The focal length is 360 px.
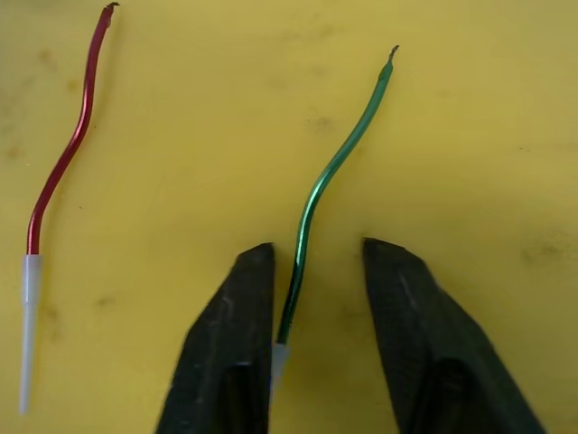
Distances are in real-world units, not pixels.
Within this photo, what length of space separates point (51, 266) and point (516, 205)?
0.143 meters

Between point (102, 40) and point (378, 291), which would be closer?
point (378, 291)

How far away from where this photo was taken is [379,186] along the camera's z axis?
0.105 metres

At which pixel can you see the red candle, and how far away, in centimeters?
(67, 155), 11.8 centimeters

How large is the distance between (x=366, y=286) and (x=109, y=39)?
0.413 ft

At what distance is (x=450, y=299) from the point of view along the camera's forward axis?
71 millimetres

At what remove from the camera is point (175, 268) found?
108 mm

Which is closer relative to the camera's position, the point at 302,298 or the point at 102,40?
the point at 302,298

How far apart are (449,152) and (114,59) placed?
0.120 m

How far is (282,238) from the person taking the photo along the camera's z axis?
0.105 meters

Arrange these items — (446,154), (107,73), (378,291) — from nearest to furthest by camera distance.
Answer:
(378,291)
(446,154)
(107,73)

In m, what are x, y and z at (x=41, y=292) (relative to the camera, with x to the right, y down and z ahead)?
(-0.080, 0.025, 0.112)

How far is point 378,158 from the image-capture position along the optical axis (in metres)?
0.106

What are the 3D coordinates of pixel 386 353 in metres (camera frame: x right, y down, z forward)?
(0.022, 0.031, 0.079)

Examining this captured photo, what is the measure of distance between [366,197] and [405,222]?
13 mm

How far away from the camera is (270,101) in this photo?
115 mm

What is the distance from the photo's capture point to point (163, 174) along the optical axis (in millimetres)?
115

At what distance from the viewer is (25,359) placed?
0.348ft
